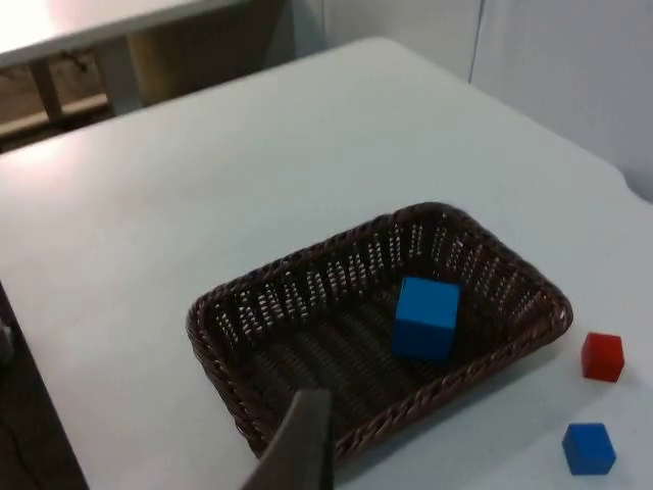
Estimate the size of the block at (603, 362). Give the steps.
Physical span ≈ 4.0 cm
Opposite edges: (603, 334), (603, 380)
Span in pixels = 380 − 334 = 46 px
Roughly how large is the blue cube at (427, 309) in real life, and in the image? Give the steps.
Physical span ≈ 7.0 cm
Opposite edges: (419, 359), (432, 281)
Span in pixels = √((432 − 419)² + (359 − 281)²) = 79 px
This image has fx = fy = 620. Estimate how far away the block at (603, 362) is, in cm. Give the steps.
Distance from the camera = focal length × physical span ÷ span in pixels = 620 × 4.0 ÷ 46 = 53.9 cm
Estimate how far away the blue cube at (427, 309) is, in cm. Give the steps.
Distance from the camera = focal length × physical span ÷ span in pixels = 620 × 7.0 ÷ 79 = 54.9 cm
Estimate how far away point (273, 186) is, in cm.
76.7
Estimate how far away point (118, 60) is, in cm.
115.5
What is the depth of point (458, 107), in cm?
90.9
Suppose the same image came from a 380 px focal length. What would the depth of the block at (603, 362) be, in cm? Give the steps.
Distance from the camera = focal length × physical span ÷ span in pixels = 380 × 4.0 ÷ 46 = 33.0 cm
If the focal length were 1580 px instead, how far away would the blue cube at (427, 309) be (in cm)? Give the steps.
Distance from the camera = focal length × physical span ÷ span in pixels = 1580 × 7.0 ÷ 79 = 140.0 cm
